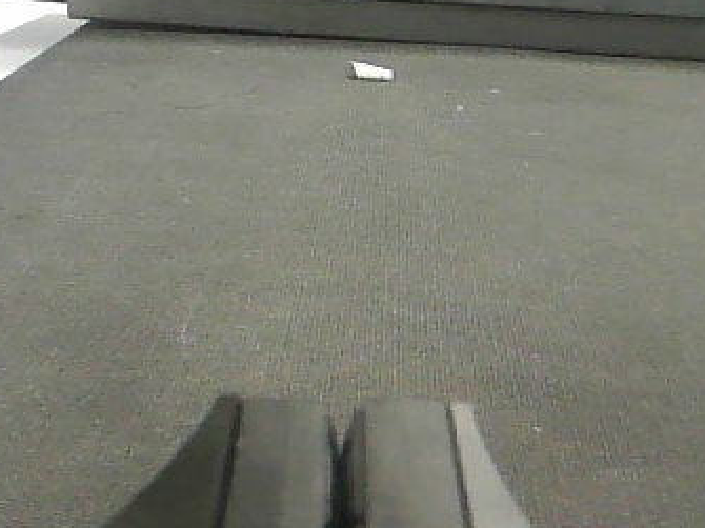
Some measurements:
- distance camera pixel [546, 198]
(in centimeters) Tell me briefly.
- The depth is 61.8 cm.
- Find the real distance, not the image one, between pixel [224, 474] and pixel [9, 379]. (in centimeters) Tell me briefly.
- Looks like 32.0 cm.
- What's the distance to pixel [9, 379] from the camera position? (in centimeters) Tell me briefly.
- It's roughly 39.3 cm from the lens.
